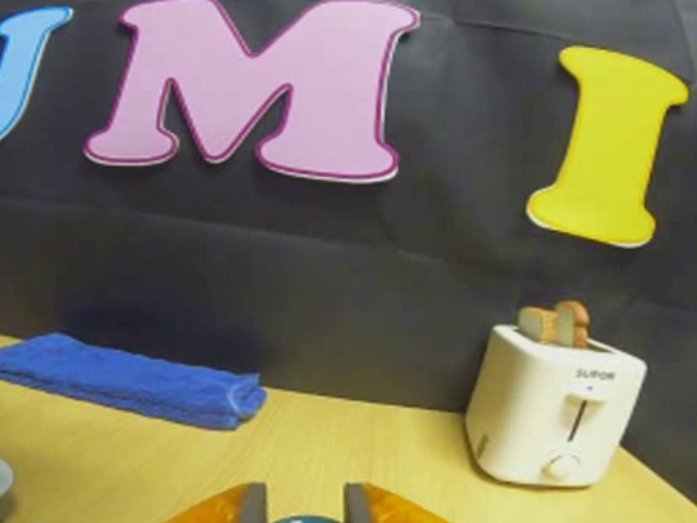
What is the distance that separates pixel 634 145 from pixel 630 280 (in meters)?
0.177

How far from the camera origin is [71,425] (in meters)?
0.379

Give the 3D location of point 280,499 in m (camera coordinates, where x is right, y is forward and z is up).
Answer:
(-0.047, 0.319, -0.197)

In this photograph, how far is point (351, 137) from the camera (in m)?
0.519

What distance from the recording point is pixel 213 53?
0.526 m

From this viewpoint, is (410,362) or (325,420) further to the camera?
(410,362)

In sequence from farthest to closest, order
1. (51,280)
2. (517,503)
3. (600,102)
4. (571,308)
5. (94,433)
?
(51,280), (600,102), (571,308), (94,433), (517,503)

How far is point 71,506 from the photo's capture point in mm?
246

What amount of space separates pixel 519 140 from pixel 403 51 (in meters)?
0.171

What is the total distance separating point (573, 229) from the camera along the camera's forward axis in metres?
0.504

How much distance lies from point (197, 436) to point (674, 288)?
561 mm

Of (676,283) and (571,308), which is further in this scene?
(676,283)

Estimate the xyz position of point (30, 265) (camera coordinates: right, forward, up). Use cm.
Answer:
(-43.0, 56.8, 0.5)

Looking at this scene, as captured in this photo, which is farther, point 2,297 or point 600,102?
point 2,297

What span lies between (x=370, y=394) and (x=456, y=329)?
5.39 inches

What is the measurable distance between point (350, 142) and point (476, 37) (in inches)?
8.47

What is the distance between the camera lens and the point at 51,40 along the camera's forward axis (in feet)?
1.758

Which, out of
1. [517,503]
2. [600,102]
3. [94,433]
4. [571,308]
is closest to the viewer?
[517,503]

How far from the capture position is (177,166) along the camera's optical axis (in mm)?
536

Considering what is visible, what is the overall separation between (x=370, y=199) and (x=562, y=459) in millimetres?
348

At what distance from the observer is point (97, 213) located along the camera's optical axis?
54.9 cm

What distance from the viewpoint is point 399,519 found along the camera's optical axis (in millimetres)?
110

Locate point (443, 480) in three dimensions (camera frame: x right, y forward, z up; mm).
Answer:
(86, 378, -211)
